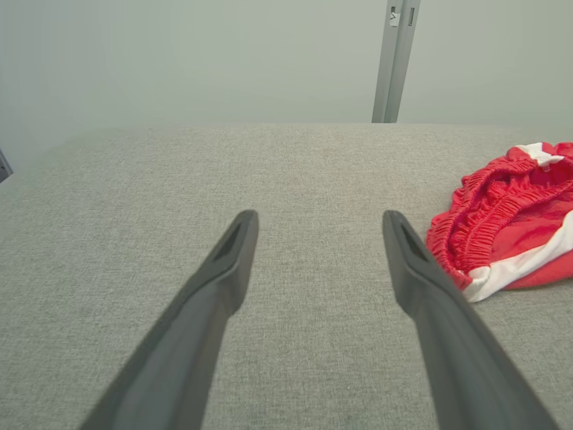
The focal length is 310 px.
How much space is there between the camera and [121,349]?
0.194 meters

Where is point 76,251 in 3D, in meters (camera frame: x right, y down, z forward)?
(-0.167, 0.029, 0.257)

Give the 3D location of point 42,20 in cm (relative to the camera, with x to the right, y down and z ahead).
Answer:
(-51.8, -41.1, 64.8)

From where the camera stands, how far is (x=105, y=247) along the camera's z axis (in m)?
0.259

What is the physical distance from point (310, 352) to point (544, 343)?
14.8 cm

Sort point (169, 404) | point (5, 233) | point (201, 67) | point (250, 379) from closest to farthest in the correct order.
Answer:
point (169, 404)
point (250, 379)
point (5, 233)
point (201, 67)

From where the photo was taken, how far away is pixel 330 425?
161mm

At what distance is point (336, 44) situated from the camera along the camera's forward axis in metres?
0.654

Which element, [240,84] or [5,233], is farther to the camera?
[240,84]

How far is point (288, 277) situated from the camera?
22.5cm

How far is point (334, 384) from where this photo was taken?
17.4 cm

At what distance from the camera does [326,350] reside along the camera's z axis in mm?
187

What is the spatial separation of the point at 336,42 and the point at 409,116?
263 millimetres

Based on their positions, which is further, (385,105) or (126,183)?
(385,105)

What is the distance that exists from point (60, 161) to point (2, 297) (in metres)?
0.222

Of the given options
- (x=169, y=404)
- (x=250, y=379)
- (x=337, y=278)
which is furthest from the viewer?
(x=337, y=278)

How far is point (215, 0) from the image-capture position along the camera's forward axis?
0.614 metres

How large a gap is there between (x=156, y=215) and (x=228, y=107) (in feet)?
1.760

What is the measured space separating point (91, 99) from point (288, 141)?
61.9 centimetres

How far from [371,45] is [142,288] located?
2.198 feet

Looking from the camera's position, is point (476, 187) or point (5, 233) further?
point (5, 233)

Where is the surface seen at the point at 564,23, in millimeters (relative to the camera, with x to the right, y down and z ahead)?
(619, -428, 600)

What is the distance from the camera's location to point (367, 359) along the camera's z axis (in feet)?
0.597
